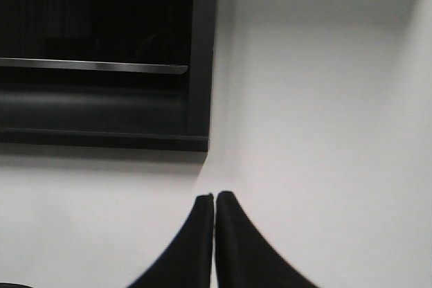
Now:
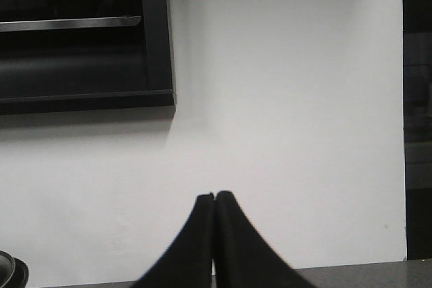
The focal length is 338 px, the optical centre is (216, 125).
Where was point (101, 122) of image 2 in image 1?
[134, 160]
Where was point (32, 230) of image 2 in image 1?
[53, 260]
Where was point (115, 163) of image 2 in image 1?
[143, 202]
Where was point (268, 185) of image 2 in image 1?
[293, 243]
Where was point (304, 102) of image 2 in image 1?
[337, 161]
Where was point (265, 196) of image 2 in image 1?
[289, 254]
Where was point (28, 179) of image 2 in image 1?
[57, 208]
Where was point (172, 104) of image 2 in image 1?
[205, 150]
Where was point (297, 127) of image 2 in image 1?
[328, 186]
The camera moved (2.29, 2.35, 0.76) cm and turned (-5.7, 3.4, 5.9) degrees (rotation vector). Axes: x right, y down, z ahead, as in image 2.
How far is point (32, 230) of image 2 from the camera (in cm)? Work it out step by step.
Match in image 1: (53, 260)
Lens distortion: small
Without the rotation = (53, 260) rotated by (5.7, -3.4, -5.9) degrees = (47, 242)
Disparity in x = 47 - 32 = 15 px
Pixels from centre = 47 - 216 = -169 px
Depth = (focal length * move right - pixels from centre * move ahead) / disparity = (338 * 2.29 - (-169) * 0.76) / 15 = (774.02 - (-128.44)) / 15 = 902.46 / 15 = 60.2 cm
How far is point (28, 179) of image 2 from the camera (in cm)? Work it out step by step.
Match in image 1: (57, 208)
Lens distortion: small
Without the rotation = (57, 208) rotated by (5.7, -3.4, -5.9) degrees = (43, 192)
Disparity in x = 43 - 28 = 15 px
Pixels from centre = 43 - 216 = -173 px
Depth = (focal length * move right - pixels from centre * move ahead) / disparity = (338 * 2.29 - (-173) * 0.76) / 15 = (774.02 - (-131.48)) / 15 = 905.5 / 15 = 60.4 cm
